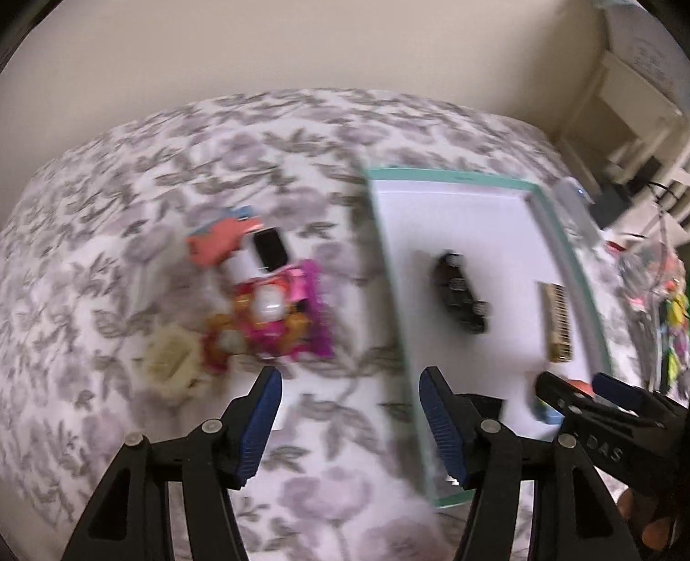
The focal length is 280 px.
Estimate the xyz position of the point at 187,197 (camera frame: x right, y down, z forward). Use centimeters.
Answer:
(-17.9, -9.7, 27.2)

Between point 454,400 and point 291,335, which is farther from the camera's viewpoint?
point 291,335

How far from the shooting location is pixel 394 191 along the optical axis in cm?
28.3

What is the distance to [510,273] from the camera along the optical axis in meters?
0.251

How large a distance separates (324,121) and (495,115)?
34.5 cm

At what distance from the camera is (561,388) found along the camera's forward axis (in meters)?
0.127

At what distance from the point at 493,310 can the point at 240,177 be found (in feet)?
0.976

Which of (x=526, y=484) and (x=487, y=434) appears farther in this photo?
(x=526, y=484)

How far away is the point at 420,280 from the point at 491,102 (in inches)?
17.98

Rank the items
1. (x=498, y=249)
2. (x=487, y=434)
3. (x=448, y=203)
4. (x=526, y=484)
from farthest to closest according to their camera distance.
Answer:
(x=448, y=203) > (x=498, y=249) > (x=526, y=484) > (x=487, y=434)

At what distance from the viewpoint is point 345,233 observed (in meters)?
0.260

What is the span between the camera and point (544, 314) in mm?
232

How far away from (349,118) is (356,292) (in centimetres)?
27.0

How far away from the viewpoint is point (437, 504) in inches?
5.25

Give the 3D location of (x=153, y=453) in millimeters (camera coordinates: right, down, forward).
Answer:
(-60, 52, 58)

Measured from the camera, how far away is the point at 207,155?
30.4cm

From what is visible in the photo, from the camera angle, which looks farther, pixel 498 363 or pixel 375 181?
pixel 375 181

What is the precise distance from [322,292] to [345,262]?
0.035 m

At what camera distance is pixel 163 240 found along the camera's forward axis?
0.247 meters

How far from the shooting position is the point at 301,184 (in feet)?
0.935

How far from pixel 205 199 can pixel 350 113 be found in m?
0.240

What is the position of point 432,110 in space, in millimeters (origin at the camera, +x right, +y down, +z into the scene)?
(143, -287, 389)

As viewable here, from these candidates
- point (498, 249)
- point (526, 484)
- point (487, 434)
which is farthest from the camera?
point (498, 249)
